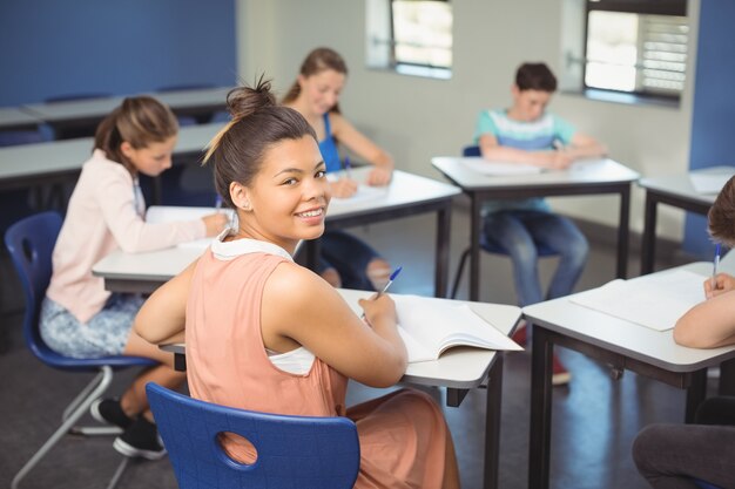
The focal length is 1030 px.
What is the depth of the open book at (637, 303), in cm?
260.2
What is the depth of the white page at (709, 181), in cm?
393.4
